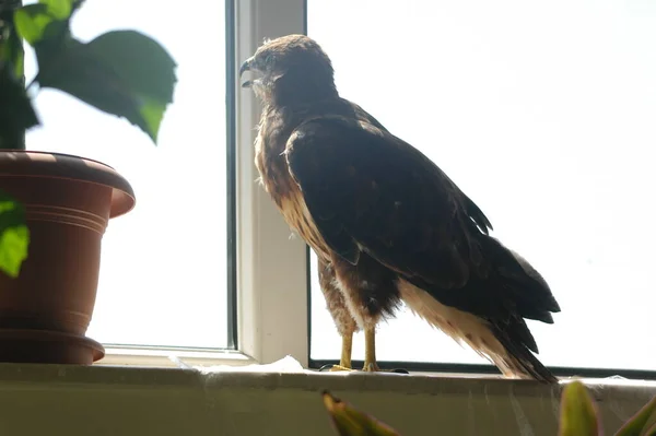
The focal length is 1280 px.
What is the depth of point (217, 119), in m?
1.670
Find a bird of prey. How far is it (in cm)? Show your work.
Position in the image: (387, 219)
Edge pixels: (243, 65), (538, 379)
Size in pixels = sqrt((538 - 243)^2 + (379 - 65)^2) = 431 px
Actual size: about 49.2 cm
Distance from the camera = focal length * actual size / size in pixels = 1280 * 49.2 / 431 = 146.1 cm
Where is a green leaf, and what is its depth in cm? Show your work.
Position in the image: (114, 75)
Edge pixels: (36, 54), (173, 92)
Size in pixels = sqrt((173 - 36)^2 + (92 - 54)^2) = 142 px
Actual size: about 12.8 cm
Distance from the camera = focal length * actual size / size in pixels = 1280 * 12.8 / 142 = 115.4 cm
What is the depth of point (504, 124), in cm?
174.8
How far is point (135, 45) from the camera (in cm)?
115.3
